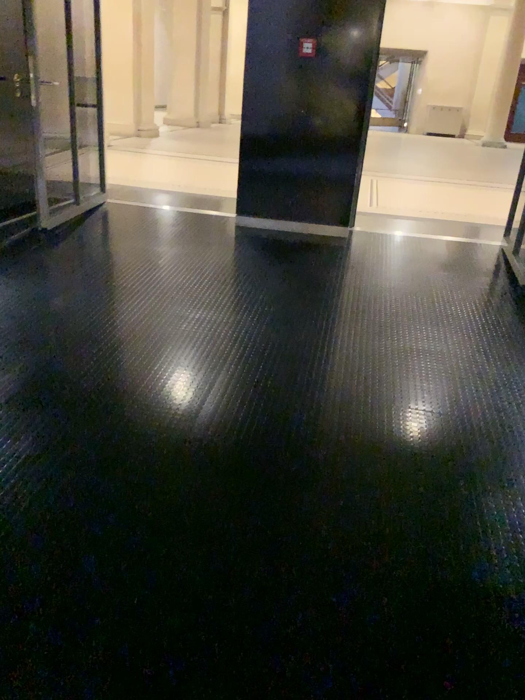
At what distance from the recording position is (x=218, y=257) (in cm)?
441

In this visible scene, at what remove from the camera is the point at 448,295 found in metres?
4.02

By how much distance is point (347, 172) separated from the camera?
4.86 meters

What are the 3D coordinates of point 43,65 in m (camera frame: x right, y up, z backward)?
(-1.53, 1.95, -4.09)

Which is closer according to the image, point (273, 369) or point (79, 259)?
point (273, 369)

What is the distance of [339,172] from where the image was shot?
483 centimetres

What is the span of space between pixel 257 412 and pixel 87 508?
885 millimetres

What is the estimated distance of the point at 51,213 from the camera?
4637 millimetres

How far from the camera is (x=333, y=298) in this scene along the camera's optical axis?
384 cm

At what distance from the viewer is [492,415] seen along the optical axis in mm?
2680

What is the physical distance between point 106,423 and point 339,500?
102cm

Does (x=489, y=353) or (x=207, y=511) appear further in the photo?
(x=489, y=353)

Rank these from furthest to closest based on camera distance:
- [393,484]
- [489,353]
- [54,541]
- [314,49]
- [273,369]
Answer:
[314,49], [489,353], [273,369], [393,484], [54,541]

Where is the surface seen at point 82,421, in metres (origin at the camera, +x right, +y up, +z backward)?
(-0.76, -0.33, -2.45)

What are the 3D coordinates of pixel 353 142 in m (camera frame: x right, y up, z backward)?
(0.75, 1.65, -4.80)

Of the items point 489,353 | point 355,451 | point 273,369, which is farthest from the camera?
point 489,353

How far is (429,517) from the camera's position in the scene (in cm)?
207

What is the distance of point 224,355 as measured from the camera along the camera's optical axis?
3.05m

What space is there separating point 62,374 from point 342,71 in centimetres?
336

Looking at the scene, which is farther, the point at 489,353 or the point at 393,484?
the point at 489,353

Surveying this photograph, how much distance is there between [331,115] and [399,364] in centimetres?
258

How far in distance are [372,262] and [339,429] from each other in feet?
7.52

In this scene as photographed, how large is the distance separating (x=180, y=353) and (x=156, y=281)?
1.01m
